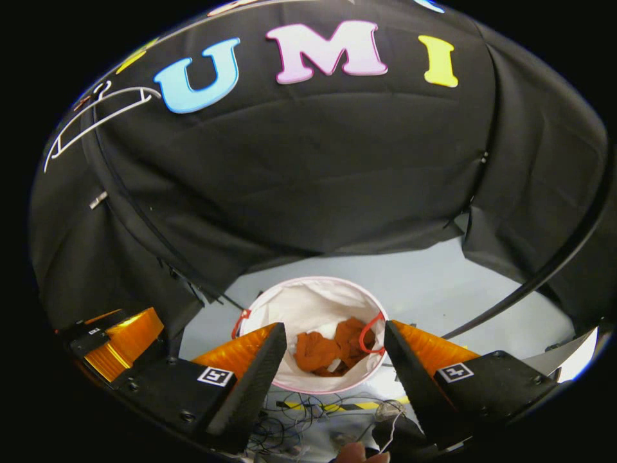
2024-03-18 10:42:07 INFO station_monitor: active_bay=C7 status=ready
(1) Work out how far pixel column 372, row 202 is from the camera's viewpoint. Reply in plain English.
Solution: The camera is 81.7 centimetres from pixel column 372, row 202.
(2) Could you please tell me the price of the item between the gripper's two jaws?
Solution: Sorry, I can't tell its price from a photo.
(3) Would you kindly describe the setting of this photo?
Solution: It appears to be an indoor area with a pale grey floor, enclosed by dark fabric hangings.
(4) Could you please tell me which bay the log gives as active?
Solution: The log gives the active bay as C7.
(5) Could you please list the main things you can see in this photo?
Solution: I can see a white container with a pink rim and red handles, rust-orange cloth inside it, colourful letters on black fabric, some cables, and a gripper with orange fingers.
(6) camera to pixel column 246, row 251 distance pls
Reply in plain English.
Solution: 105.5 centimetres from the camera.
